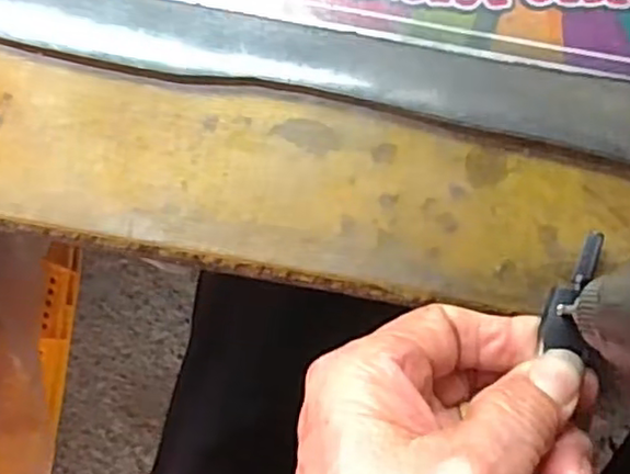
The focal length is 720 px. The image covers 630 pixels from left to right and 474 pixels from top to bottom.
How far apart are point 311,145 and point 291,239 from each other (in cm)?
3.1

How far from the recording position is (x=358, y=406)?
7.31 inches

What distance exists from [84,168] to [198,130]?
38mm

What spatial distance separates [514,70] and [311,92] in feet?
0.21

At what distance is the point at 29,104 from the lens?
230mm

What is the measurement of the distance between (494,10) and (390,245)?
0.09 m

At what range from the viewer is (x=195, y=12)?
0.23 metres

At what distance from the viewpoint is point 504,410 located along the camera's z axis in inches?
7.43

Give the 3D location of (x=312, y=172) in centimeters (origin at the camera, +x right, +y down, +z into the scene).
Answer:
(-0.1, -2.1, 22.9)

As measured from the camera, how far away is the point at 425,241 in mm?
225

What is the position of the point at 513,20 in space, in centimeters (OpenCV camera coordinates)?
(6.4, -7.0, 23.5)

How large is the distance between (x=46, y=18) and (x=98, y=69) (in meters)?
0.03

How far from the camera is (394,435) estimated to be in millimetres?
181

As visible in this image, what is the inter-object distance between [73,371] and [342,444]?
73.9cm

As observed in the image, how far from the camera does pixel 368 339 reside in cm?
20.6

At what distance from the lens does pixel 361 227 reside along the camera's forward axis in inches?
8.89

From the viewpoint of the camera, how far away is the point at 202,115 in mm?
231

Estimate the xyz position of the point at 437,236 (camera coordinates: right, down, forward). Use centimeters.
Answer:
(3.8, 0.0, 22.6)
